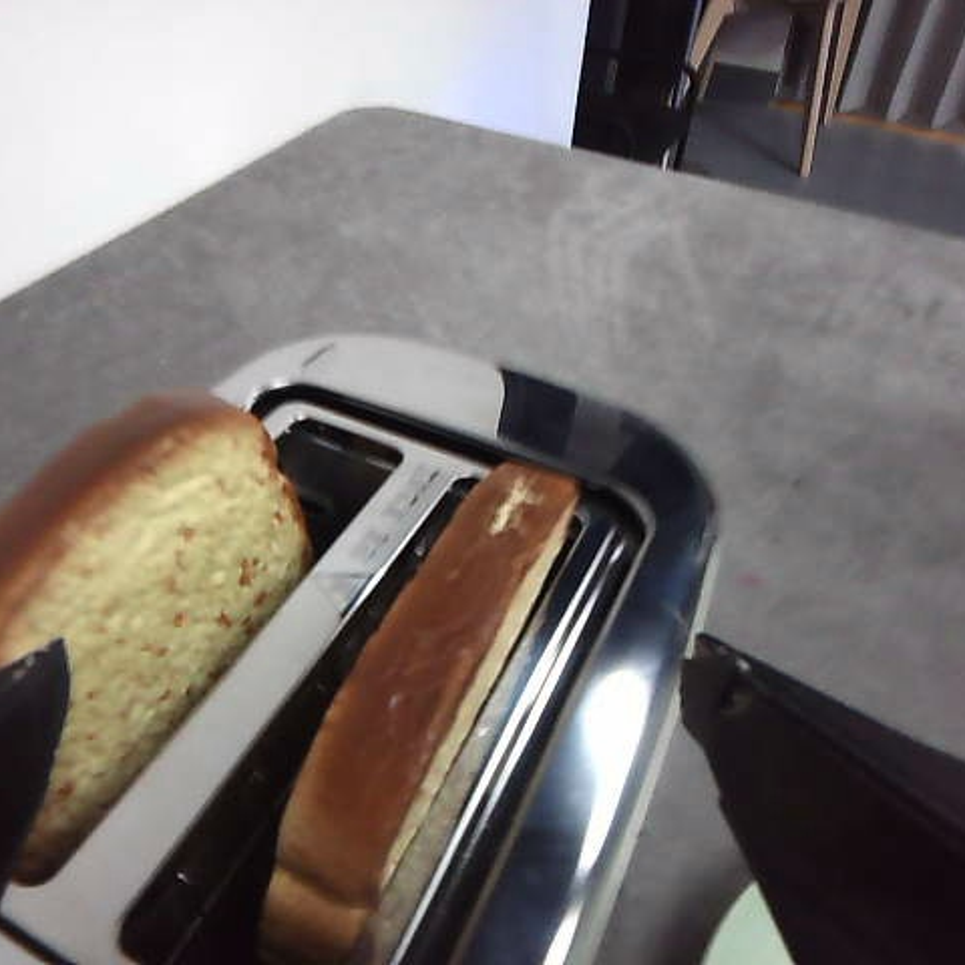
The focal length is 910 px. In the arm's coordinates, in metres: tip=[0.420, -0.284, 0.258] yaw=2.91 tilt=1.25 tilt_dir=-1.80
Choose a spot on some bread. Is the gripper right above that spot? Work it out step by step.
Bread: pixel (153, 543)
Spot straight below the gripper: (386, 761)
Error right in the image ≈ -0.050 m
Error up in the image ≈ 0.061 m
Image right, in the arm's axes = (cos(yaw), sin(yaw)) = (cos(2.91), sin(2.91)) = (-0.973, 0.230)
Image up, in the arm's axes = (-sin(yaw), cos(yaw)) = (-0.230, -0.973)
Move = error right × image right + error up × image up = -0.050 × (-0.973, 0.230) + 0.061 × (-0.230, -0.973) = (0.035, -0.071) m
New position = tip + move = (0.420, -0.284) + (0.035, -0.071) = (0.455, -0.355) m
Distance to move = √(0.035² + (-0.071)²) = 0.079 m
Lined up (within 0.02 m)? 0.079 ≥ 0.02, so no
